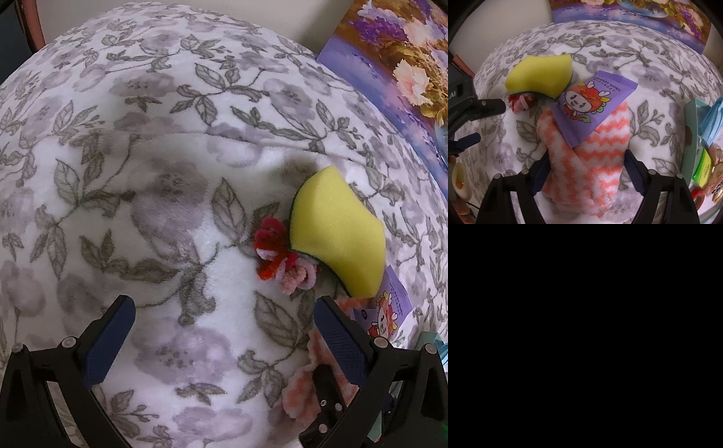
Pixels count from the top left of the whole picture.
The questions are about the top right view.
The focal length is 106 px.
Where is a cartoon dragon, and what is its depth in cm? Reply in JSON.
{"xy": [594, 107], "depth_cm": 9.9}
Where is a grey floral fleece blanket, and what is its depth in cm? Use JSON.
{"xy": [645, 72], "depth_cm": 14.2}
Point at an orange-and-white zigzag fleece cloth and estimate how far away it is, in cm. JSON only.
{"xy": [585, 155], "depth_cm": 9.9}
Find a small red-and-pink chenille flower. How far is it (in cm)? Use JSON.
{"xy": [521, 101], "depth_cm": 12.7}
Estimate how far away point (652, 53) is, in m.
0.15
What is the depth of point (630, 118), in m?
0.12
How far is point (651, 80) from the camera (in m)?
0.14
